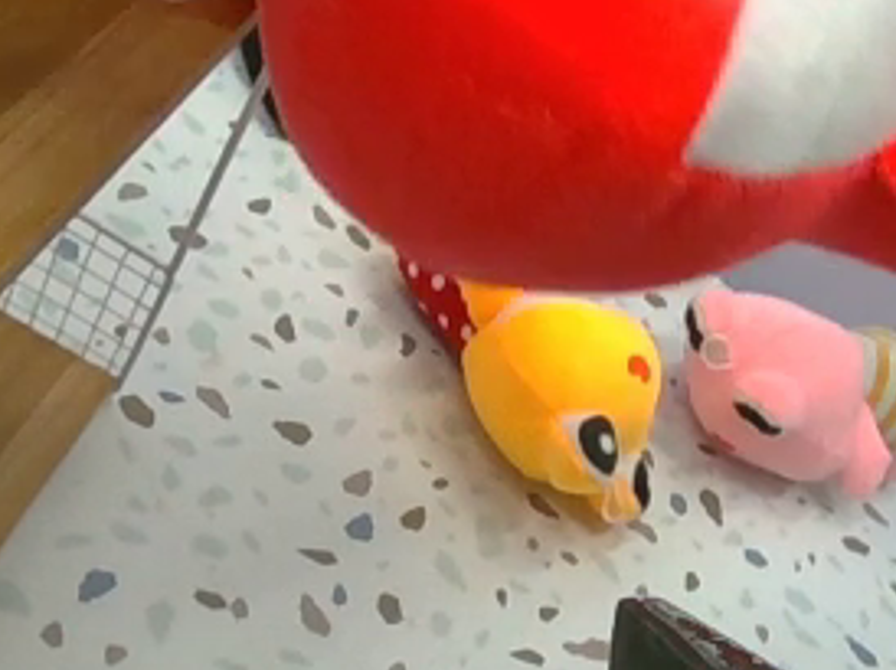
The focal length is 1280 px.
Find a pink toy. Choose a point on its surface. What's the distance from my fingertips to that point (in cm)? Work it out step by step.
Where the fingertips would meet: at (238, 623), depth ≈ 14.8 cm
Pink toy: at (806, 400), depth ≈ 68.3 cm
Ahead = object depth − fingertip depth = 68.3 − 14.8 = 53.5 cm
Right of the fingertips ≈ 27.5 cm
Down from the fingertips ≈ -3.1 cm
Straight-line distance = √(ahead² + right² + down²) = √(53.5² + 27.5² + (-3.1)²) = 60.2 cm
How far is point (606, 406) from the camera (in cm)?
59.6
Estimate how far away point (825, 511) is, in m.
0.754
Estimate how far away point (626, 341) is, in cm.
61.5
